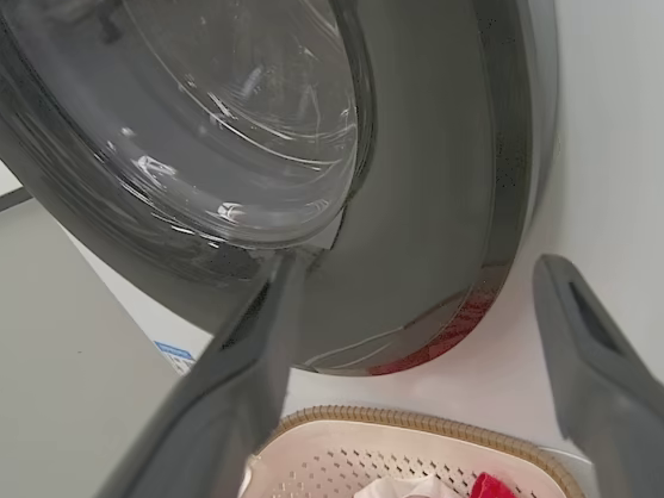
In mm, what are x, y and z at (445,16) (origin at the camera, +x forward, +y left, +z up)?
(191, -39, 80)

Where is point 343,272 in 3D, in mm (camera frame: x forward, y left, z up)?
(350, -8, -14)

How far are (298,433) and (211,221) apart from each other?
0.21 meters

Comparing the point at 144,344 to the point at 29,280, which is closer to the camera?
the point at 144,344

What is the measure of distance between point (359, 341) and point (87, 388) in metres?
0.69

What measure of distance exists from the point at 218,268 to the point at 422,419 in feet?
0.66

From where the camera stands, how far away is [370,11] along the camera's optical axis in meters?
0.21

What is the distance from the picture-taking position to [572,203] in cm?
26.9

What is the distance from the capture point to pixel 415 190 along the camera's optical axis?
26.4 cm

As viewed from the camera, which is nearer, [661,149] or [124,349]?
[661,149]

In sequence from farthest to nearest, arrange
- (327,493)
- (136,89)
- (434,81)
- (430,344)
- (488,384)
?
(327,493) > (136,89) > (488,384) > (430,344) > (434,81)

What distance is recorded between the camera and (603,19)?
0.20 metres

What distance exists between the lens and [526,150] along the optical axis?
21.5 centimetres

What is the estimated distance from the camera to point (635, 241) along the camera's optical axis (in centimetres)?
26.4

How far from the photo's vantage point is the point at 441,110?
222mm

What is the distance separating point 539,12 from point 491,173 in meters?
0.07

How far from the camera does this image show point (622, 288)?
28.8 cm

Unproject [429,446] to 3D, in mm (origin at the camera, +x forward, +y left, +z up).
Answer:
(480, -80, -158)

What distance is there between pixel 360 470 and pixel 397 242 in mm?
322

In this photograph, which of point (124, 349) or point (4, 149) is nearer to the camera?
point (4, 149)

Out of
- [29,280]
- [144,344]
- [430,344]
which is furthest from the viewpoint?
[29,280]

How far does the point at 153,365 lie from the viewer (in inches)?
35.66

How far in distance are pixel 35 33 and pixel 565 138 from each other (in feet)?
1.32
